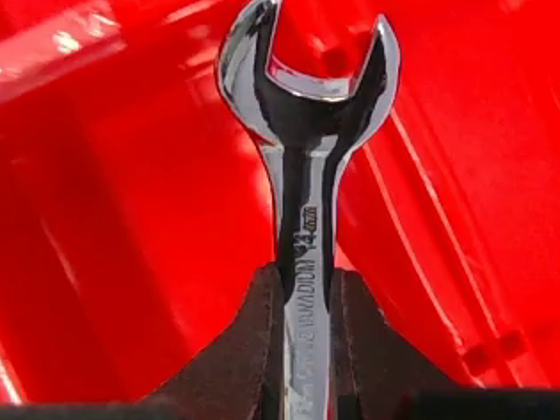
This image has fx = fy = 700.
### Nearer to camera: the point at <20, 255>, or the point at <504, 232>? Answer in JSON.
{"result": "point at <20, 255>"}

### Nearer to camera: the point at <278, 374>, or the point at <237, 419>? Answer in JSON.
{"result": "point at <237, 419>"}

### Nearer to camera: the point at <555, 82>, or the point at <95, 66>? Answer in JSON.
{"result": "point at <95, 66>"}

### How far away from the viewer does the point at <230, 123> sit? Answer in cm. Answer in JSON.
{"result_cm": 25}

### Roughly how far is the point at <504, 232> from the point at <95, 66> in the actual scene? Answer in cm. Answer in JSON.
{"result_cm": 16}

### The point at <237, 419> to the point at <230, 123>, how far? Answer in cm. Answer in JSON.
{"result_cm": 18}

